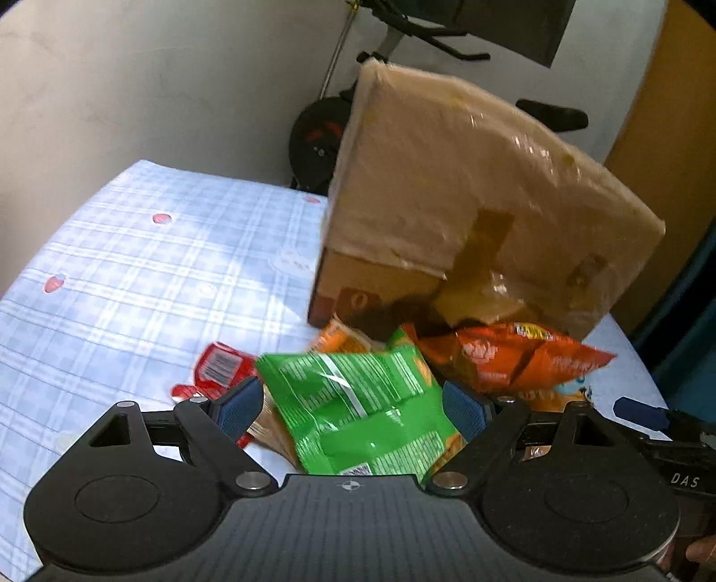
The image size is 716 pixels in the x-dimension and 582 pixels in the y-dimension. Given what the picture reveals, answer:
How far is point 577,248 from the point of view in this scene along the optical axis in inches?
8.21

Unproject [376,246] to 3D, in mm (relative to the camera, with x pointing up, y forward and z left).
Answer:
(36, 223, -16)

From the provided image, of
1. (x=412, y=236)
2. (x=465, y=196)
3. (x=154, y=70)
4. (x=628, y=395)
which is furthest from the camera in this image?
(x=154, y=70)

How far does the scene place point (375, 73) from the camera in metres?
0.150

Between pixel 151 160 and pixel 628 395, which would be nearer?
pixel 628 395

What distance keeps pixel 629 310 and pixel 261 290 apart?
0.864m

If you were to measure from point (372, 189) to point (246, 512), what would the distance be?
7.15 inches

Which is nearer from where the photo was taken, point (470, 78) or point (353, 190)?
point (353, 190)

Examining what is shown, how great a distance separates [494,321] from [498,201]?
0.095 m

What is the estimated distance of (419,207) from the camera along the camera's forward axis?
20.0cm

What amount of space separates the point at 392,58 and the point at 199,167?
966 mm

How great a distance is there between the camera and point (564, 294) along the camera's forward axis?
23.9cm

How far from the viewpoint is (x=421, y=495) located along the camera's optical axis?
55 mm

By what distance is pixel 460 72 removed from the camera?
1.102 m

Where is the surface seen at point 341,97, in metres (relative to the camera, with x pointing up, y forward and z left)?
(0.783, 1.127, 0.046)

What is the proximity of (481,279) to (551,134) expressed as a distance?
4.63 inches

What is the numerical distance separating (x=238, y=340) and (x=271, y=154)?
1.374 meters

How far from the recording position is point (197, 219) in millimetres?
373

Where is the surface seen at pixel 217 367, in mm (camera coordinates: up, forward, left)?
(-51, 232, 102)

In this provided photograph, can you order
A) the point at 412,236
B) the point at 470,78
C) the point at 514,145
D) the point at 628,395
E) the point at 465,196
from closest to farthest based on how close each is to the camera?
1. the point at 514,145
2. the point at 465,196
3. the point at 412,236
4. the point at 628,395
5. the point at 470,78

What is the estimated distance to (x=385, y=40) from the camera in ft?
3.096

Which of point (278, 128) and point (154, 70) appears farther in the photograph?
point (278, 128)

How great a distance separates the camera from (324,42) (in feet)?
3.960
